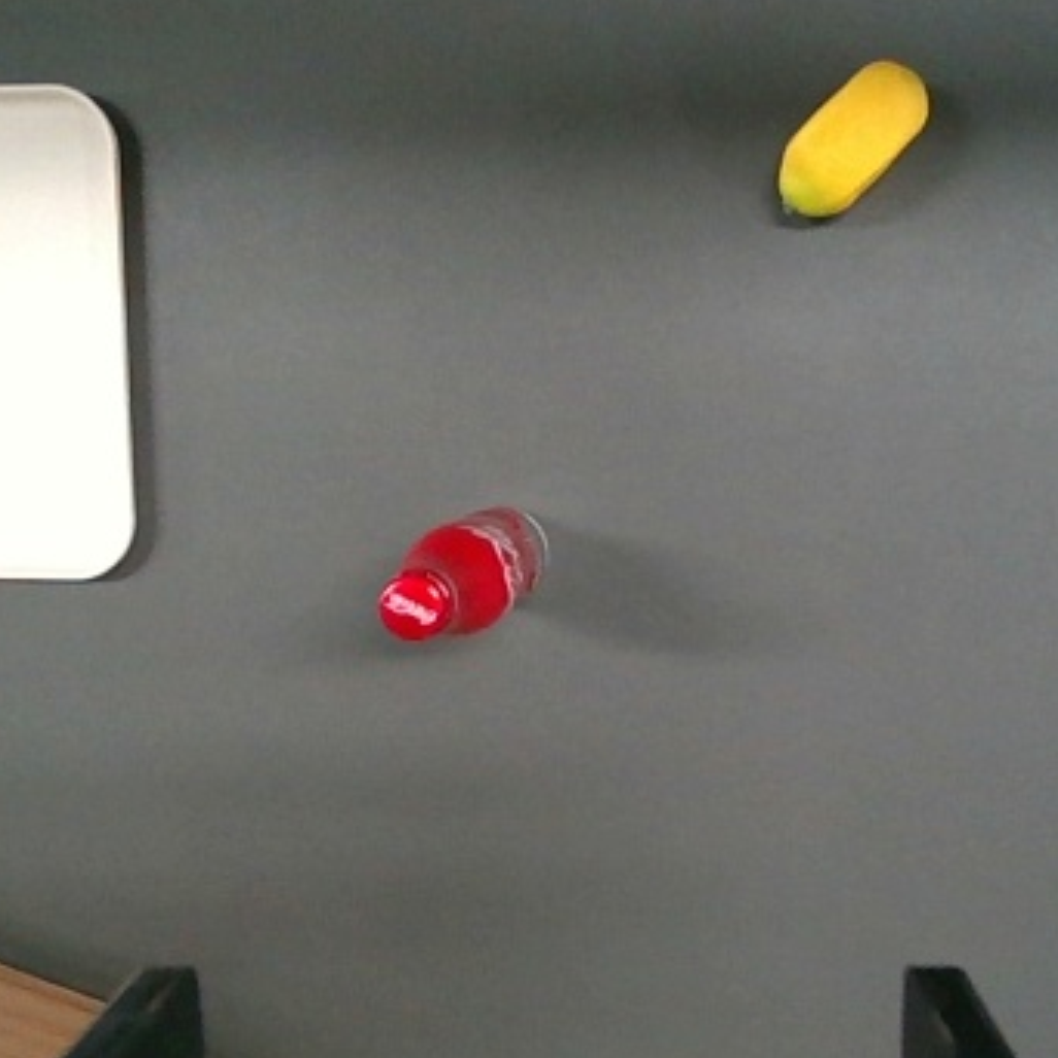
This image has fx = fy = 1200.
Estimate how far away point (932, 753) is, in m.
0.650
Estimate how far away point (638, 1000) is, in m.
0.683
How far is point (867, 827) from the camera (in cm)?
65.9
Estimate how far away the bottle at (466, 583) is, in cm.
55.1
